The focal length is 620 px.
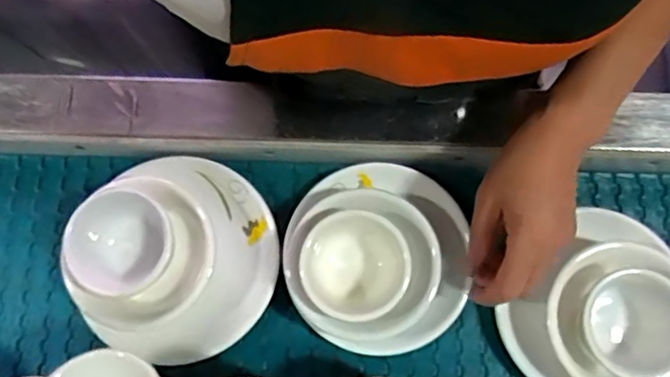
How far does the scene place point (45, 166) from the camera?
530 millimetres

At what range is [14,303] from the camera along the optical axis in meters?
0.507

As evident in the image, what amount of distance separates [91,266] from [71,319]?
0.191ft

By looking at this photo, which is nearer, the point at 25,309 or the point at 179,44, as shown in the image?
the point at 25,309

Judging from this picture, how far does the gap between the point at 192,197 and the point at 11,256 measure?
6.22 inches

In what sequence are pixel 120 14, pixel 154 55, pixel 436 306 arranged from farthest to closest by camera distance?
1. pixel 154 55
2. pixel 120 14
3. pixel 436 306

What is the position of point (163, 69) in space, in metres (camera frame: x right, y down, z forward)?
(-0.341, -0.236, 1.234)

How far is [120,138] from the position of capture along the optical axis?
0.485 meters

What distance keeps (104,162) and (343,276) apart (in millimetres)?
227

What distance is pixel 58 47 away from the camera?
1135mm

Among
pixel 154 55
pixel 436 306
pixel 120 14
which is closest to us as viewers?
pixel 436 306

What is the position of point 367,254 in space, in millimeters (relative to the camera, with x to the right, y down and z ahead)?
(25, 51, 479)

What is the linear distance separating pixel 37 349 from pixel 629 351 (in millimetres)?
459

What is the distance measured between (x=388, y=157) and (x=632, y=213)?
0.213 metres

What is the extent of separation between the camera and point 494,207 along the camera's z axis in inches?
16.70

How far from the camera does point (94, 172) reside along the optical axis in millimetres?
528

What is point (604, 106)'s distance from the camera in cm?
41.8

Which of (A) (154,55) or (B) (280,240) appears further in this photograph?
(A) (154,55)

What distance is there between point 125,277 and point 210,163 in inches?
4.34

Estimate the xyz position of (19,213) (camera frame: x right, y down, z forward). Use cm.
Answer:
(-26.3, 2.1, 51.9)

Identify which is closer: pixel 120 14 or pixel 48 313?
pixel 48 313

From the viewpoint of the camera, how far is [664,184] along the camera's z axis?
0.524 meters

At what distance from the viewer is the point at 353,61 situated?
334mm
